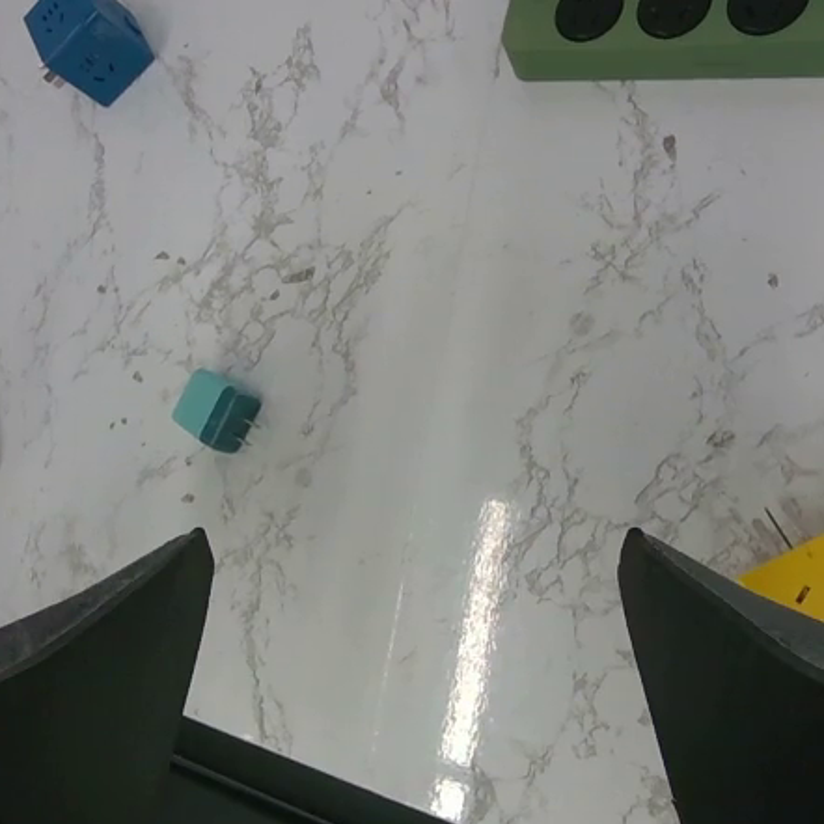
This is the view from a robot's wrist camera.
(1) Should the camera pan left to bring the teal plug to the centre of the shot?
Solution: yes
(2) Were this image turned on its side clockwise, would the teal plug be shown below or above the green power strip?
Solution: above
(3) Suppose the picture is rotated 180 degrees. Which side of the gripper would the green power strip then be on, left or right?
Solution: left
